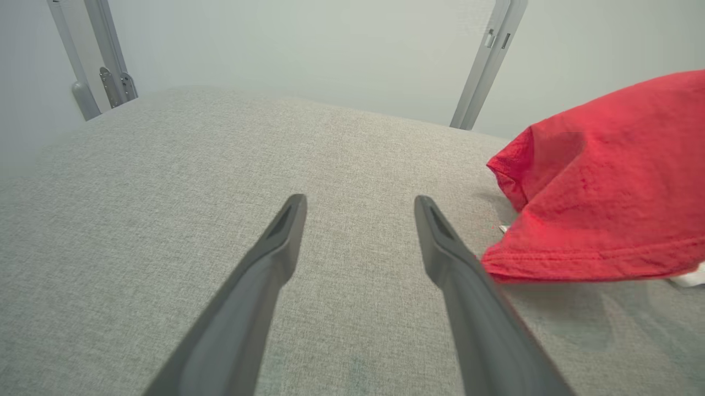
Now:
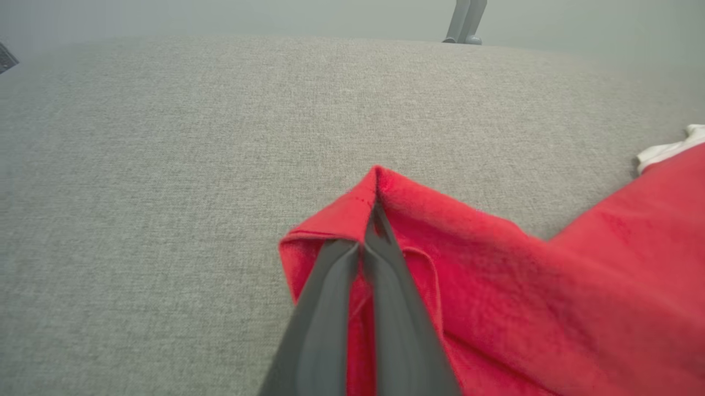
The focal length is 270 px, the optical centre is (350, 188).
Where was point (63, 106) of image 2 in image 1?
[203, 111]
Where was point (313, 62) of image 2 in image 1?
[346, 117]
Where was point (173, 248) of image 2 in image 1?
[259, 175]
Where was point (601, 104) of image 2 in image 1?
hidden
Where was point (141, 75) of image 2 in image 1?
[248, 106]
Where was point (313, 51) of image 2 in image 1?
[348, 112]
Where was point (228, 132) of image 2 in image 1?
[294, 138]
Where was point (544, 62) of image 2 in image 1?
[497, 142]
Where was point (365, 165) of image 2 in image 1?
[364, 163]
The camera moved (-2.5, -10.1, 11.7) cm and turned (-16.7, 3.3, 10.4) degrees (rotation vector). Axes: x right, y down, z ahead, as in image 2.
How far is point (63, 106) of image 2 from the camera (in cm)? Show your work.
Same point in image 1: (203, 111)
Lens distortion: too large to triangulate
Estimated depth ~ 19.8 cm
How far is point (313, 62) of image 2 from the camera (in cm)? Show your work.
Same point in image 1: (346, 117)
Lens distortion: small
Without the rotation = (346, 117) rotated by (16.7, -3.3, -10.4) degrees = (306, 27)
Disparity in y = 27 - 62 = -35 px
Pixels from centre = 27 - 188 = -161 px
Depth = (focal length * move down - pixels from centre * move ahead) / disparity = (270 * (-10.1) - (-161) * 11.7) / (-35) = (-2727 - (-1883.7)) / (-35) = -843.3 / (-35) = 24.1 cm
